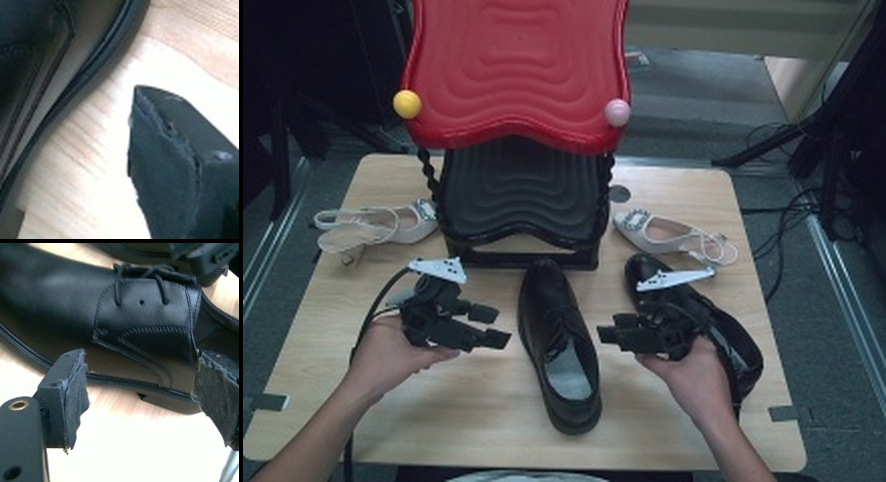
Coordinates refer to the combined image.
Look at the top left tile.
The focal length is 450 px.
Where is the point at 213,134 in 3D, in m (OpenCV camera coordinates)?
(0.016, 0.003, 0.085)

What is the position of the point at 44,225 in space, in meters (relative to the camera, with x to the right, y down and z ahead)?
(-0.032, 0.046, 0.192)

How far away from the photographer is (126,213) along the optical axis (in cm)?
19.0

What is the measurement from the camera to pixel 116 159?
7.78 inches

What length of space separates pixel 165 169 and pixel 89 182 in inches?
4.37

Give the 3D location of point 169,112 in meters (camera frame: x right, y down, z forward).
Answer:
(0.009, -0.002, 0.093)

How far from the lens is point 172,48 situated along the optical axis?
0.212m

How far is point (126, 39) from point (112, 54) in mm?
10

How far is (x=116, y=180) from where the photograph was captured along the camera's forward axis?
7.66 inches

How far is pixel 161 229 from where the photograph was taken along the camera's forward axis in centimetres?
9.3

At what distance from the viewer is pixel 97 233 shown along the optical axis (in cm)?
18.8

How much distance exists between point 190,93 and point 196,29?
3.1 centimetres

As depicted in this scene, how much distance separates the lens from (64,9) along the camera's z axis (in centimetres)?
16.6

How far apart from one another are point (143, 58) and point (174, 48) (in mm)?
14

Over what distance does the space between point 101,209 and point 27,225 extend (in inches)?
1.30

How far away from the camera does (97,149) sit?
200 mm

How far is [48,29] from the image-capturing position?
158 millimetres

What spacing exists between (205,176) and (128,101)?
0.427ft
